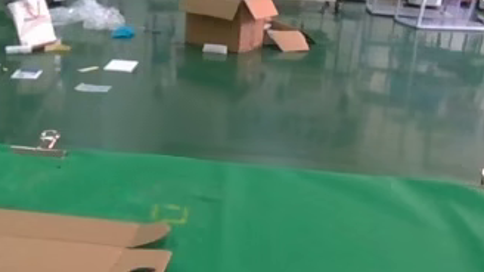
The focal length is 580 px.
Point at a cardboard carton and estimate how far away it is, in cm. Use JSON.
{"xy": [229, 22], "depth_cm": 412.8}
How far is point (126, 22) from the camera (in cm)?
488.1
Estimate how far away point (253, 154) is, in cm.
281.1
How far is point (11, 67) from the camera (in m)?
3.631
